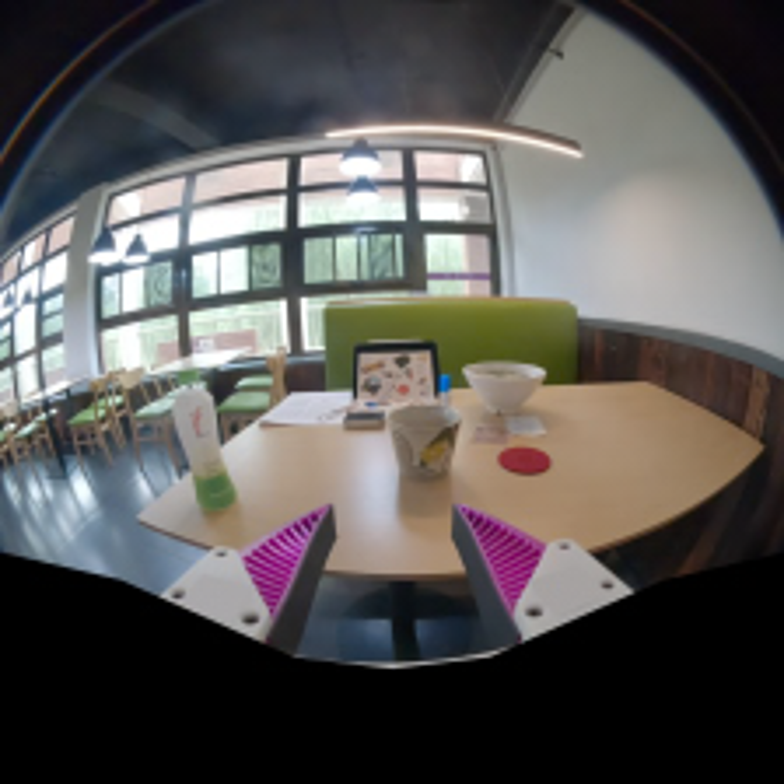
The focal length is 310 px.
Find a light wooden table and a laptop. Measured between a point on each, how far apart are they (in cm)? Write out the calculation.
Light wooden table: at (614, 449), depth ≈ 41.9 cm
Laptop: at (397, 369), depth ≈ 86.1 cm
Offset across the image ≈ 40.5 cm
Depth offset = 86.1 - 41.9 = 44.2 cm
Straight-line distance = √(offset across the image² + depth offset²) = √(40.5² + 44.2²) = 59.9 cm
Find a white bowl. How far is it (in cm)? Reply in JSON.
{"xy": [505, 386], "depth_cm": 60.4}
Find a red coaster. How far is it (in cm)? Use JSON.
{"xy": [526, 460], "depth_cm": 43.0}
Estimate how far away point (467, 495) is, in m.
0.36
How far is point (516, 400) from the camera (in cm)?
63.0
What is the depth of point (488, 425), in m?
0.59
